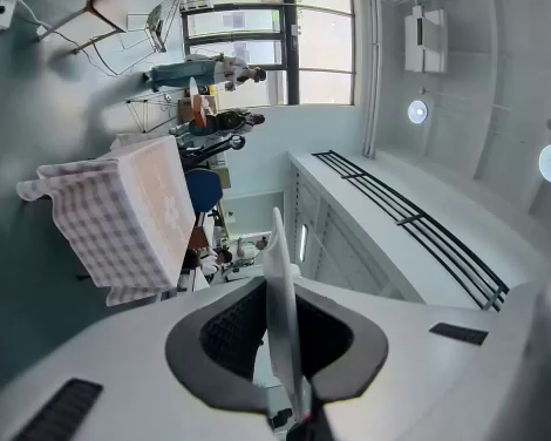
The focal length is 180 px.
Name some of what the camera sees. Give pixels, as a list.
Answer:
- plate (280, 305)

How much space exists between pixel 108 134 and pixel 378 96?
203.21 inches

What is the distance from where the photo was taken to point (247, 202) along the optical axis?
494.1 centimetres

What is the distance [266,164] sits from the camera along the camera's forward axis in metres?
4.374

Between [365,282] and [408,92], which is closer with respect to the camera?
[365,282]

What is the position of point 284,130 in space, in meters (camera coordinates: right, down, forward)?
(0.231, -2.181, 3.954)

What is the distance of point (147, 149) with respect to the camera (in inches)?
22.92

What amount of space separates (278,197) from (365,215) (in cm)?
315.8

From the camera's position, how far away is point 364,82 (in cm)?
344.6

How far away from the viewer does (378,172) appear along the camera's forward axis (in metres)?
3.613

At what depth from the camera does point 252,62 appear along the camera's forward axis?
306.4 cm

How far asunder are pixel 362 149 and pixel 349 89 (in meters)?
1.722

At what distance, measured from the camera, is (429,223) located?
2.174 m

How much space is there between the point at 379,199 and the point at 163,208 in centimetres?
300.0

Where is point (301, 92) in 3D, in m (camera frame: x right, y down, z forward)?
(0.692, -3.157, 3.666)

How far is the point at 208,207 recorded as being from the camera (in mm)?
1680

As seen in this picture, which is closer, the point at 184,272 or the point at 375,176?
the point at 184,272

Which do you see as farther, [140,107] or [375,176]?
[375,176]
